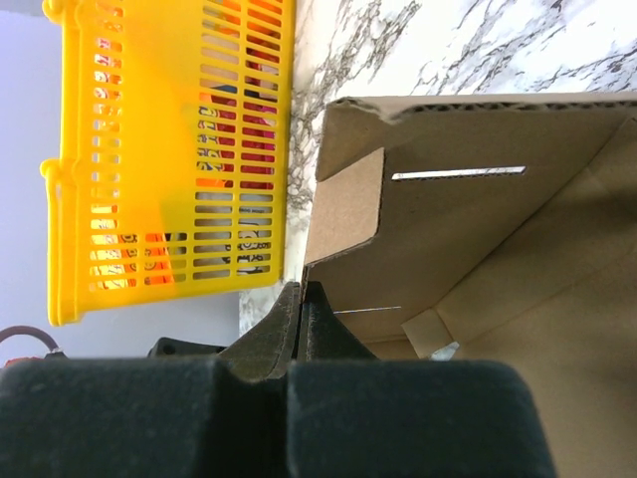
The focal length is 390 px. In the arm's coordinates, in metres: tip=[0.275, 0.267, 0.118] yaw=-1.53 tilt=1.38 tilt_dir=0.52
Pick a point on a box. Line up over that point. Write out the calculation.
Box: pixel (474, 218)
Spot straight below the gripper: (354, 293)
Gap right in the image ≈ 0.036 m
Gap up in the image ≈ 0.026 m
Image right, in the arm's axes = (cos(yaw), sin(yaw)) = (cos(-1.53), sin(-1.53)) = (0.041, -0.999)
Image up, in the arm's axes = (-sin(yaw), cos(yaw)) = (0.999, 0.041)
Move = gap right × image right + gap up × image up = 0.036 × (0.041, -0.999) + 0.026 × (0.999, 0.041) = (0.027, -0.035) m
Target = tip + move = (0.275, 0.267) + (0.027, -0.035) = (0.302, 0.232) m
Length of the move = √(0.027² + (-0.035)²) = 0.044 m
Already lined up (within 0.02 m)? 0.044 ≥ 0.02, so no
